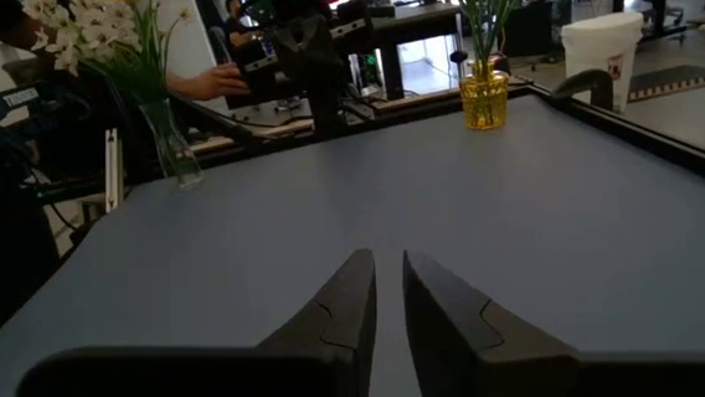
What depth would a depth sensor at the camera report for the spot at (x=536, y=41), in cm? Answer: 452.3
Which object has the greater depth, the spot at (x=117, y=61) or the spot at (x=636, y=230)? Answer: spot at (x=117, y=61)
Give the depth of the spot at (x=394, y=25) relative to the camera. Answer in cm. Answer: 106.0
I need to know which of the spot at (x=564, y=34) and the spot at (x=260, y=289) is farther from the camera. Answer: spot at (x=564, y=34)
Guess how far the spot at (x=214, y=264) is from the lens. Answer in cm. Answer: 43.5
